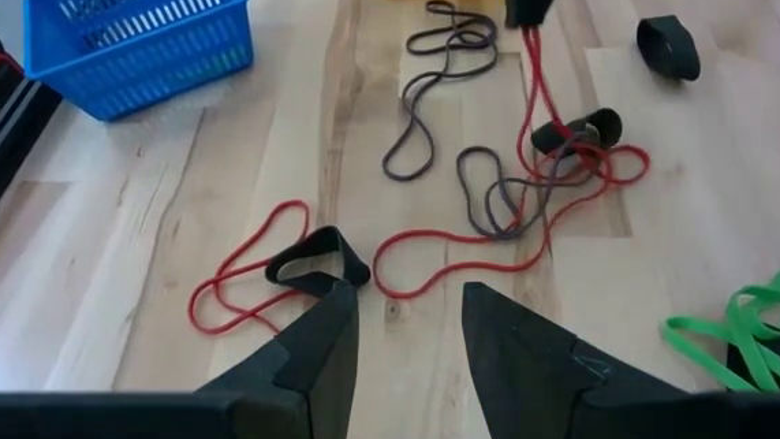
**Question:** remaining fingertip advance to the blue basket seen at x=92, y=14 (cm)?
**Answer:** roughly 29.4 cm

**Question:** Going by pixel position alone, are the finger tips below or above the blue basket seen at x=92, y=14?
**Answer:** below

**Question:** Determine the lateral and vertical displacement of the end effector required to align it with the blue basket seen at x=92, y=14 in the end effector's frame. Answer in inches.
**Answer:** left by 9.4 in; up by 3.7 in

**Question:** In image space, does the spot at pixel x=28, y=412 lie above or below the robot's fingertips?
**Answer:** below

